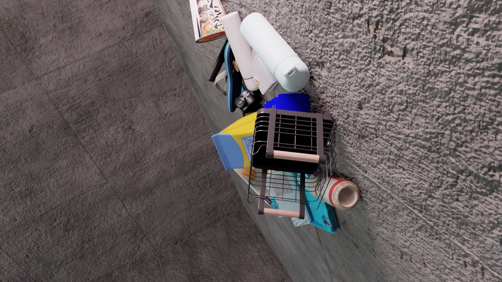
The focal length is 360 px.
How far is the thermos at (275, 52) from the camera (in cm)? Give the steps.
Edge pixels: (245, 18), (304, 87)
Physical size across the line of sight ~ 19.8 cm
Apparent size = sqrt((304 - 245)**2 + (87 - 18)**2) = 91 px
Depth = focal length * physical size / apparent size = 360 * 19.8 / 91 = 78.3 cm
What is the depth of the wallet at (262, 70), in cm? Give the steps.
Edge pixels: (252, 51), (276, 85)
Physical size across the line of sight ~ 11.3 cm
Apparent size = sqrt((276 - 252)**2 + (85 - 51)**2) = 42 px
Depth = focal length * physical size / apparent size = 360 * 11.3 / 42 = 96.9 cm
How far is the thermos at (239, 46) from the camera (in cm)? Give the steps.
Edge pixels: (228, 13), (255, 90)
Physical size across the line of sight ~ 23.3 cm
Apparent size = sqrt((255 - 228)**2 + (90 - 13)**2) = 82 px
Depth = focal length * physical size / apparent size = 360 * 23.3 / 82 = 102.3 cm
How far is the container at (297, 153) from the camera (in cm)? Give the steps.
Edge pixels: (292, 111), (292, 217)
Physical size across the line of sight ~ 23.0 cm
Apparent size = 217 - 111 = 106 px
Depth = focal length * physical size / apparent size = 360 * 23.0 / 106 = 78.1 cm
